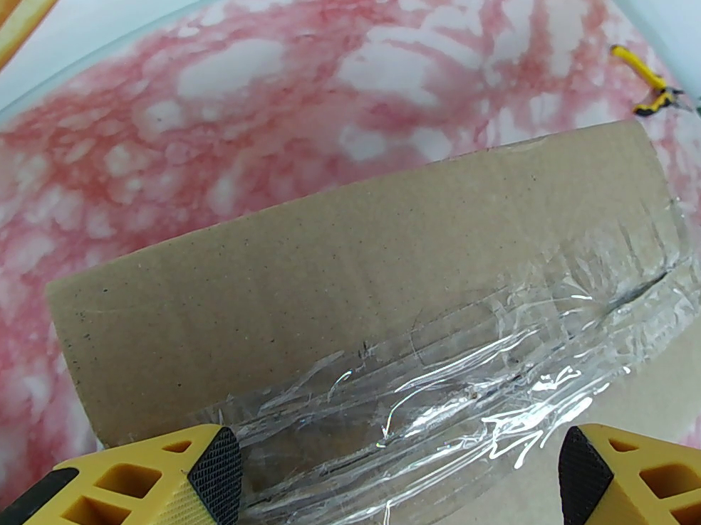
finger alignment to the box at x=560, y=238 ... 6.2 centimeters right / 0.6 centimeters up.
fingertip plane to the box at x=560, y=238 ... 7.0 centimeters.
